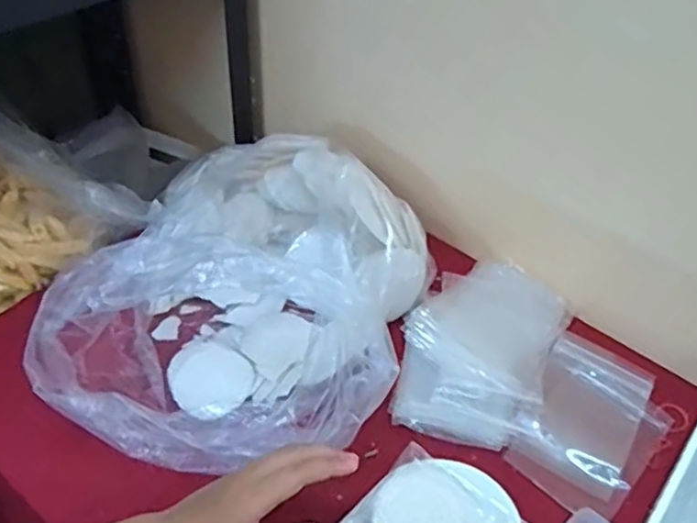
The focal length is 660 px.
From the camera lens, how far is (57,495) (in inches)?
22.21

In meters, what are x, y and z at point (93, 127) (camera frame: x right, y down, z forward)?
(-0.380, -0.199, 0.982)

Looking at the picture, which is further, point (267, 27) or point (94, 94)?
point (94, 94)

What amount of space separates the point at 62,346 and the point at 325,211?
0.274m

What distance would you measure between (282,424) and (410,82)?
20.33 inches

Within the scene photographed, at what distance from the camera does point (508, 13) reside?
0.861 m

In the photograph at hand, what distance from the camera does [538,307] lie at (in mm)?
703

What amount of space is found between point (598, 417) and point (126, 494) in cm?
44.1

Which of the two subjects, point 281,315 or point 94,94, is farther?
point 94,94

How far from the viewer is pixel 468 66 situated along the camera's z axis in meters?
0.879

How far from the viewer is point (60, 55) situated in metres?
0.890

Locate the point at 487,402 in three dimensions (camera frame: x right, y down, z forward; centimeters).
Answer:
(12.8, 13.0, 60.5)

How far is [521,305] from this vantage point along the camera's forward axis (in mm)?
701

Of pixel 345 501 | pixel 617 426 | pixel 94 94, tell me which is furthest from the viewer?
pixel 94 94

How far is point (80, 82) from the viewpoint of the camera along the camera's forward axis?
962 millimetres

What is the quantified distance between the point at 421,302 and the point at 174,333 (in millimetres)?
257

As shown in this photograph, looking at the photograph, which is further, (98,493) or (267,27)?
(267,27)

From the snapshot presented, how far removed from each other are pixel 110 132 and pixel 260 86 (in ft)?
0.885

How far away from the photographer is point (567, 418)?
0.632m

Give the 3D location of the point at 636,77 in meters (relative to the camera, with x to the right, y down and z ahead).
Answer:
(0.382, -0.244, 0.871)

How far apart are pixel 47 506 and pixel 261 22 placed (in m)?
0.598

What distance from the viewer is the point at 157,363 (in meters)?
0.625

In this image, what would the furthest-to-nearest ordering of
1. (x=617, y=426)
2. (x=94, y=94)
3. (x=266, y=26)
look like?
1. (x=94, y=94)
2. (x=266, y=26)
3. (x=617, y=426)
